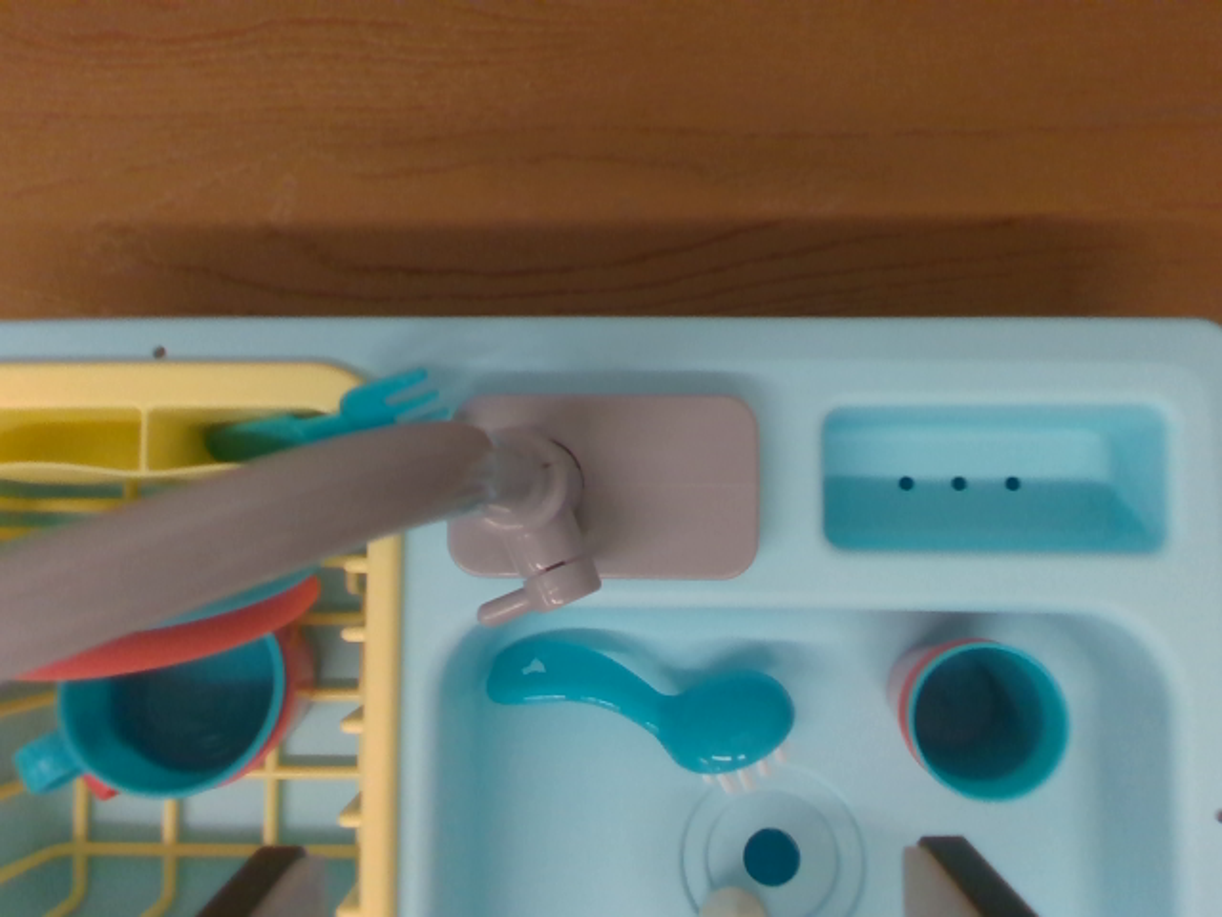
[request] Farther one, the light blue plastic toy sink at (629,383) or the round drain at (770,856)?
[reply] the round drain
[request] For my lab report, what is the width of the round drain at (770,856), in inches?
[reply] 0.7 in
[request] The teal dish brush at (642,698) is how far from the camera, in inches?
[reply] 14.5 in
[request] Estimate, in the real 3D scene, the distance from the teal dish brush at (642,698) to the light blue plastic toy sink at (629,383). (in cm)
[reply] 10.4 cm
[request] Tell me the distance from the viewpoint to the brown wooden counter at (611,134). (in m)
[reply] 0.436 m
